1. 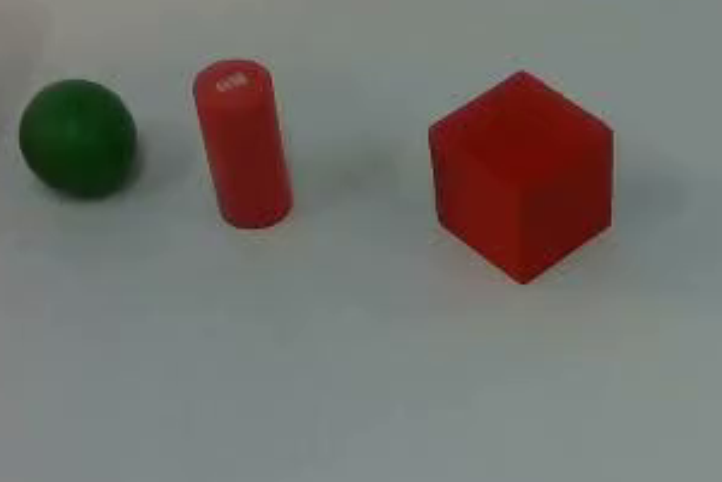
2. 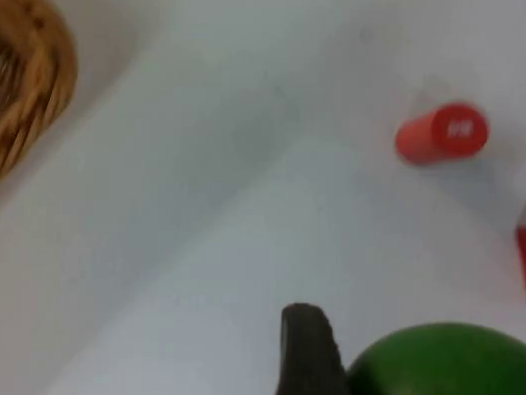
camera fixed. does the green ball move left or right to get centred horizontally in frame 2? Left.
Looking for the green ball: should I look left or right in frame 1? Left.
